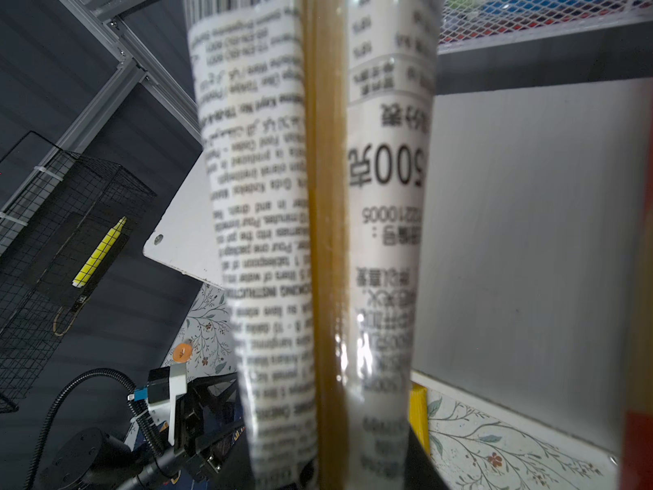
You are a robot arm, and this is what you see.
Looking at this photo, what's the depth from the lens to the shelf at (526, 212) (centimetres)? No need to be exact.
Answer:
16 cm.
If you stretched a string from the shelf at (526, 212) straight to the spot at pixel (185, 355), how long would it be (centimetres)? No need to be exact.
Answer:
73 cm.
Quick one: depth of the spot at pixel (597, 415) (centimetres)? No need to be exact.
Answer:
11 cm.
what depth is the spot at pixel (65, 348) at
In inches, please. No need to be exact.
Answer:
23 in.
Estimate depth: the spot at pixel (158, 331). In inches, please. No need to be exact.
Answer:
29 in.
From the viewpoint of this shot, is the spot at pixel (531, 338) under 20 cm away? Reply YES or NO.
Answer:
YES.
